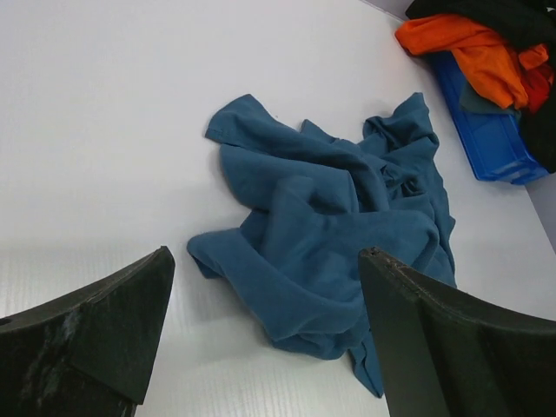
How far away from the viewer does the surface at (284, 43) sit?
A. 8.0 in B. 16.7 in
B. 16.7 in
How far away from the viewer does the bin at (488, 143) sit?
A. 13.2 in B. 4.8 in C. 8.0 in D. 22.0 in
D. 22.0 in
How far away from the viewer does the surface at (59, 132) sit?
A. 6.2 in B. 9.6 in
B. 9.6 in
How far away from the viewer does the surface at (29, 278) sit?
A. 8.0 in B. 11.5 in
A. 8.0 in
How far away from the viewer does the surface at (176, 104) sit?
A. 12.1 in B. 20.7 in
A. 12.1 in
How far away from the viewer does the surface at (60, 327) sit?
A. 3.0 in B. 1.9 in
A. 3.0 in
Which is farther from the spot the photo was taken from, the surface at (342, 23) or the surface at (373, 376)?
A. the surface at (342, 23) B. the surface at (373, 376)
A. the surface at (342, 23)
Based on this photo, what's the distance between the surface at (29, 278) and the bin at (488, 143)?
A. 24.8 in B. 37.3 in C. 56.1 in
A. 24.8 in
